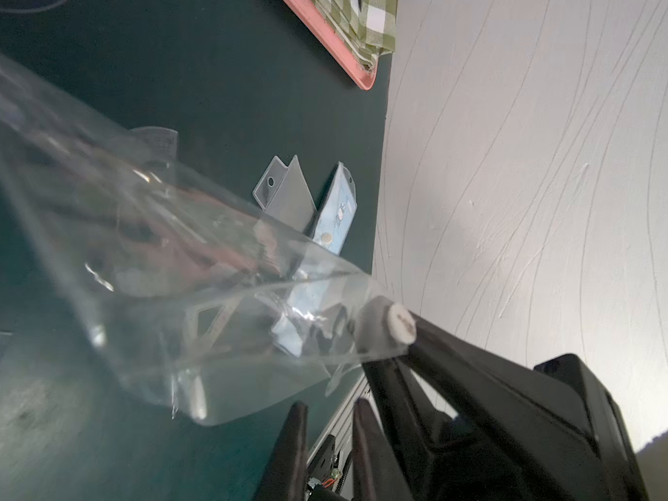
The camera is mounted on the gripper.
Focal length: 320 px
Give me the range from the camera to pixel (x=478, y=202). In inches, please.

It's roughly 22 inches from the lens.

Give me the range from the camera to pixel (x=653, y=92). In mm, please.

The depth is 447 millimeters.

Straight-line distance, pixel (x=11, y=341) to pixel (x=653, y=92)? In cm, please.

That's roughly 70 centimeters.

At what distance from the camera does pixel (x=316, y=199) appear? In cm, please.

Its depth is about 37 centimeters.

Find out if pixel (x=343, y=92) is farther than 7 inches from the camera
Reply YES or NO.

YES.

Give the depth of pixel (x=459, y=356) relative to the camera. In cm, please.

Somewhere near 11 centimeters.

